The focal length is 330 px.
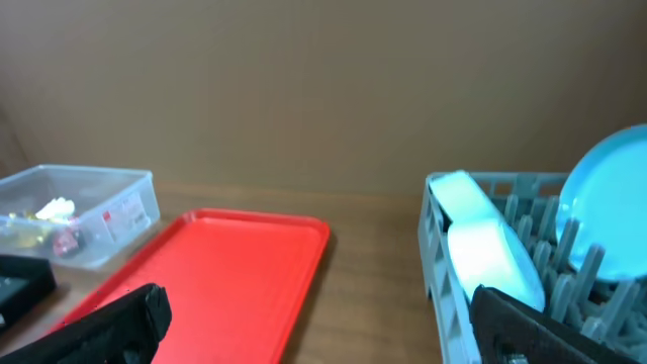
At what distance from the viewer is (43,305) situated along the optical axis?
0.47 meters

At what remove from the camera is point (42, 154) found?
33.53 inches

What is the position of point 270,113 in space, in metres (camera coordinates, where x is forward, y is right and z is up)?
(0.646, -0.098, 0.132)

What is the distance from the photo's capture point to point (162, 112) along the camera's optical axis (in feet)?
2.31

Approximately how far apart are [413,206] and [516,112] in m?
0.24

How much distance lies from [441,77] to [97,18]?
26.01 inches

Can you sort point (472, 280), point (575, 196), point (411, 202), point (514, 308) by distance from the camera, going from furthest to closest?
1. point (411, 202)
2. point (575, 196)
3. point (472, 280)
4. point (514, 308)

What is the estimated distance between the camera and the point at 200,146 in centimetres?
72.2

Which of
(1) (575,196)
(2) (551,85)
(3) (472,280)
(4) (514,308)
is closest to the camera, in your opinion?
(4) (514,308)

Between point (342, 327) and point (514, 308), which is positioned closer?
point (514, 308)

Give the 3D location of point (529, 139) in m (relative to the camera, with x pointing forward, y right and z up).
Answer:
(0.559, 0.358, 0.072)

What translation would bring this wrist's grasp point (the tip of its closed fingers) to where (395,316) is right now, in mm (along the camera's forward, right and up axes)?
(309, 93, -133)

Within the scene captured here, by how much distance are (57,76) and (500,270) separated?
92.0 cm

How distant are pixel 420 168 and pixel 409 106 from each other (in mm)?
123

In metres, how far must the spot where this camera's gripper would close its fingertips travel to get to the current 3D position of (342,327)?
0.34

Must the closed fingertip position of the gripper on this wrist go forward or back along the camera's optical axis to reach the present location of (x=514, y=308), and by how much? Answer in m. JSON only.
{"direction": "back", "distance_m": 0.018}

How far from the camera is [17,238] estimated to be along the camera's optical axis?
535 mm

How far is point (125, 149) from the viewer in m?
0.78

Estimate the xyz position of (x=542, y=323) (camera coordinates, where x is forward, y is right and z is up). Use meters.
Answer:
(0.069, 0.047, -0.030)

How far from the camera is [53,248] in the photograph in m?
0.52

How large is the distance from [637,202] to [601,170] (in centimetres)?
6.6

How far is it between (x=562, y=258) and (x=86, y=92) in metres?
0.94

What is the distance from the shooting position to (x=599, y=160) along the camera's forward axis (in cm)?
43.5

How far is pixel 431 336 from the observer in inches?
14.86

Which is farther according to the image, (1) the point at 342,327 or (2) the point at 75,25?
(2) the point at 75,25

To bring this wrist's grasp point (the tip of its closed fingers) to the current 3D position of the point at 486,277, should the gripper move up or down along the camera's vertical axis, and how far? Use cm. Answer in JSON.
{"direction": "down", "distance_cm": 5.5}

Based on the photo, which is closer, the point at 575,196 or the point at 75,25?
the point at 575,196
